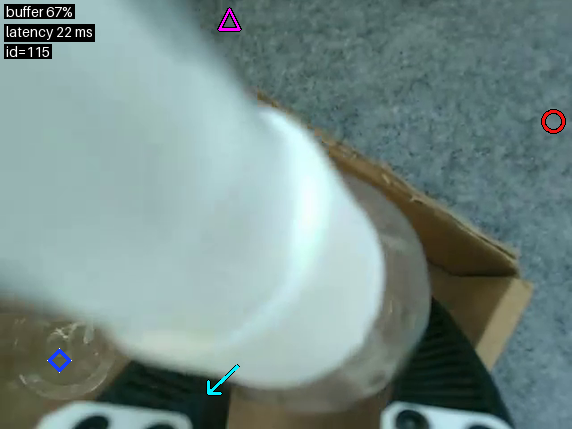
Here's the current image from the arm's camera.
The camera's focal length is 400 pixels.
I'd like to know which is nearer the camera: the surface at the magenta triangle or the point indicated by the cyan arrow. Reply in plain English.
Pretty sure it's the point indicated by the cyan arrow.

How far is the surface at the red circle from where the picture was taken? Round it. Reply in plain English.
The depth is 15cm.

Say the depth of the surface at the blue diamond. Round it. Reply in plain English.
Close to 14cm.

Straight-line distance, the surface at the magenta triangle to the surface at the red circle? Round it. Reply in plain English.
Estimated: 13cm.

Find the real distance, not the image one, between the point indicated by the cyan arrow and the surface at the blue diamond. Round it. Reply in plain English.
About 9cm, straight-line.

